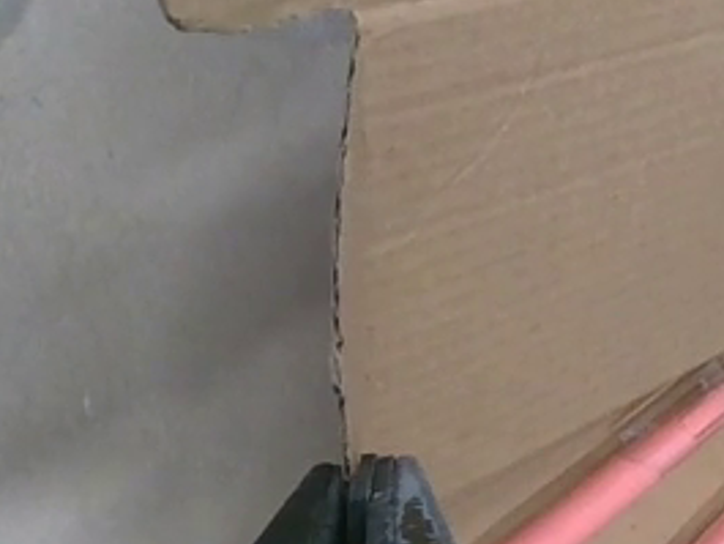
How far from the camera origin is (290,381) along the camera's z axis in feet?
0.841

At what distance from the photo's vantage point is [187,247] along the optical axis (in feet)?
0.824

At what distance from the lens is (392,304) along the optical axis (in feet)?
0.587

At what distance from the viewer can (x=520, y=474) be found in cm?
26.4

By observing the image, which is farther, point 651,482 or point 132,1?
point 651,482

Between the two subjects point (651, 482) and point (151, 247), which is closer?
point (151, 247)

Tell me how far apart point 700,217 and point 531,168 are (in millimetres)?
47

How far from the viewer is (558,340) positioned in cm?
20.6

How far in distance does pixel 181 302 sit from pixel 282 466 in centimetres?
4.1

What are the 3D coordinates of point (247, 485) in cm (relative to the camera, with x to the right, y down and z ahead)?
(-2.3, 4.4, 24.6)

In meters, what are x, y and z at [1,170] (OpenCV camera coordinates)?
(-0.071, -0.020, 0.235)

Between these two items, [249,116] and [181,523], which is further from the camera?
[249,116]

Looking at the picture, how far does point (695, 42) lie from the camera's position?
0.627 feet

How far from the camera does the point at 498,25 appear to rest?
16.7cm

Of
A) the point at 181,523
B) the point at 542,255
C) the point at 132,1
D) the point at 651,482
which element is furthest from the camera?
the point at 651,482

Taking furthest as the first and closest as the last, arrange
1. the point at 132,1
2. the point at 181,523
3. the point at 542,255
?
the point at 132,1
the point at 181,523
the point at 542,255

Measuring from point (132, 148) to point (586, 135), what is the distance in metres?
0.105

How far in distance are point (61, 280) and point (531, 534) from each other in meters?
0.116

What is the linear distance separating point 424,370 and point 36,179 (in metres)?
0.096

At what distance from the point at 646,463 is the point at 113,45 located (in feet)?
0.507

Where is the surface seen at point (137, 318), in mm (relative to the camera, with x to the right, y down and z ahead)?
(-45, 9, 243)

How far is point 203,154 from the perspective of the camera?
25.8 centimetres

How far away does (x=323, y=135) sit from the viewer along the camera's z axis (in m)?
0.274
